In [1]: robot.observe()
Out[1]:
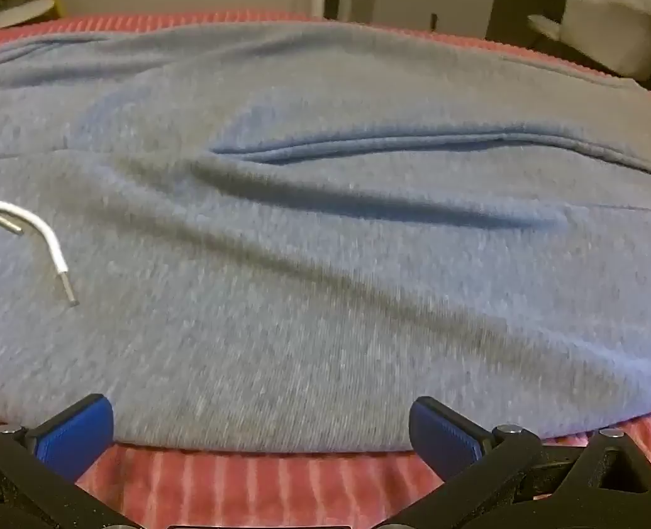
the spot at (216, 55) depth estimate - 42.3 centimetres
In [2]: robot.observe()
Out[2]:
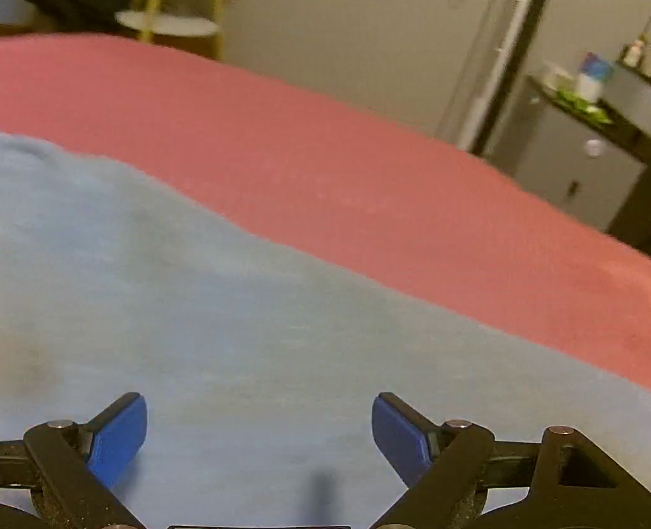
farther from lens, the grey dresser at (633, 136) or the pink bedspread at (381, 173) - The grey dresser
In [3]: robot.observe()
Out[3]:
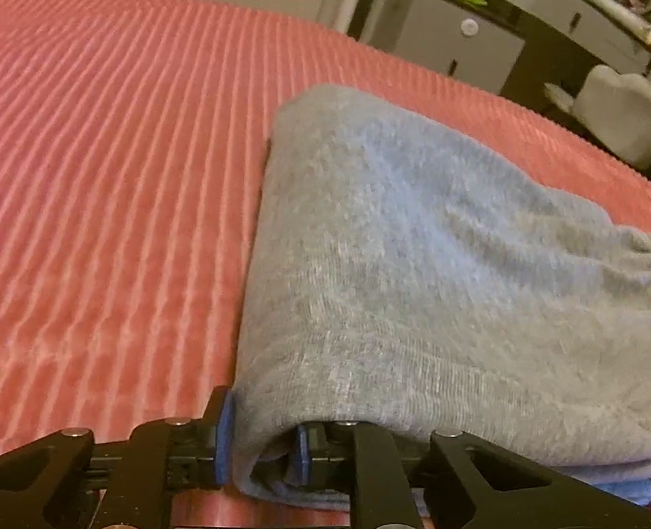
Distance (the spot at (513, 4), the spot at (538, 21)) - 10.0 centimetres
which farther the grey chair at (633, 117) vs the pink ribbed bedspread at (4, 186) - The grey chair
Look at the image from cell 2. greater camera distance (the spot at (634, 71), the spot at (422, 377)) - The spot at (634, 71)
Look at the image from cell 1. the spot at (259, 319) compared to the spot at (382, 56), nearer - The spot at (259, 319)
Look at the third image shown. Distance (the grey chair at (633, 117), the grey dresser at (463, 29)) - 62.3 centimetres
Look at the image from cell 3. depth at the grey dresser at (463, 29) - 133.9 centimetres
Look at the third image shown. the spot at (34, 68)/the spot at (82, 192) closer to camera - The spot at (82, 192)
